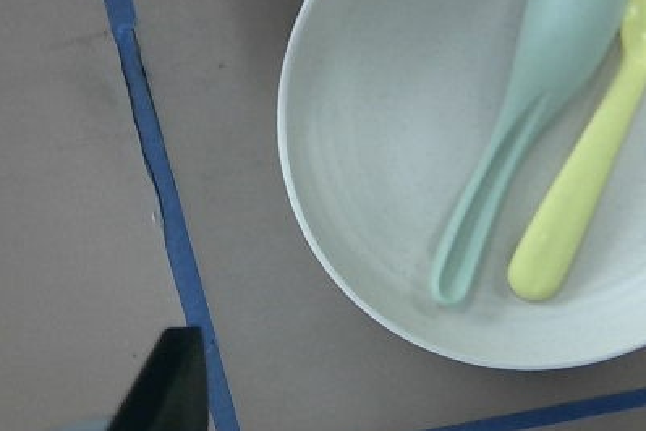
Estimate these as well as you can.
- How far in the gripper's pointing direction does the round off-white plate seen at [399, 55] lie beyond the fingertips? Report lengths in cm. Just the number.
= 14.0
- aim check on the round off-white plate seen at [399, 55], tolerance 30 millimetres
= Nope
